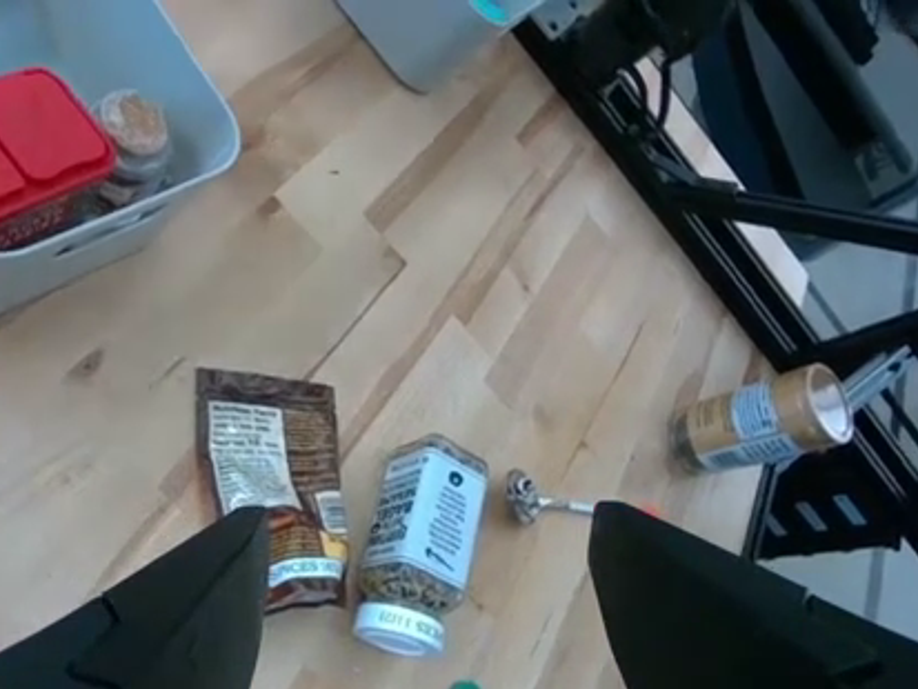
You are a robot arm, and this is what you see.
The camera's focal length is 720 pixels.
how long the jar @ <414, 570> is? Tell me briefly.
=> 11.0 cm or so.
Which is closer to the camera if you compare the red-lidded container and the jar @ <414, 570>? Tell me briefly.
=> That would be the red-lidded container.
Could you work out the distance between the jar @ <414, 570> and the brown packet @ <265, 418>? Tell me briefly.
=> That's roughly 10.7 cm.
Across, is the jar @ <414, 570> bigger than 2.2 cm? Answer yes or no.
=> Yes.
